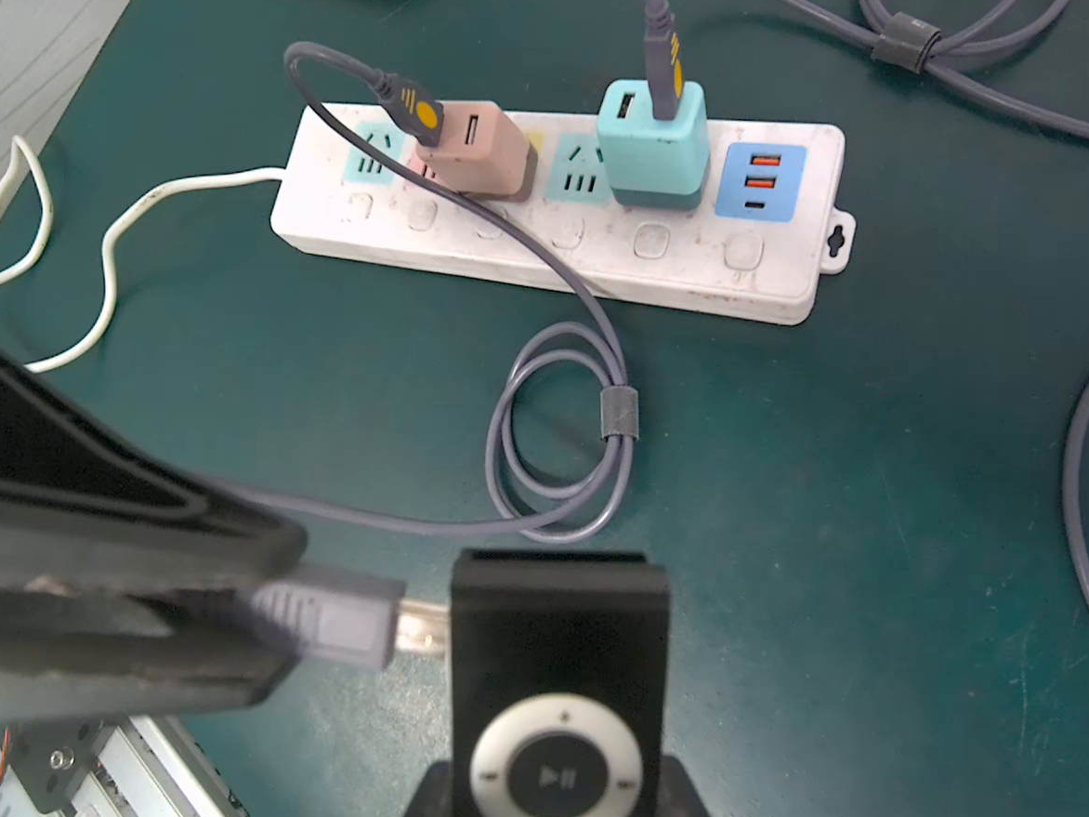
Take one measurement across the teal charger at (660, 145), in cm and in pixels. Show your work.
Actual size ≈ 4.6 cm
Edge pixels: (598, 145), (709, 145)
Size in the image = 709 - 598 = 111 px
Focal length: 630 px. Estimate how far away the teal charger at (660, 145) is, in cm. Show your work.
Distance = focal length * actual size / size in the image = 630 * 4.6 / 111 = 26.1 cm
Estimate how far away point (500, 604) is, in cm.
7.7
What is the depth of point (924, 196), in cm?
28.5
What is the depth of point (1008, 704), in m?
0.239
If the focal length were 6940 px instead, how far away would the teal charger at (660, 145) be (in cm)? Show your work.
Distance = focal length * actual size / size in the image = 6940 * 4.6 / 111 = 287.6 cm
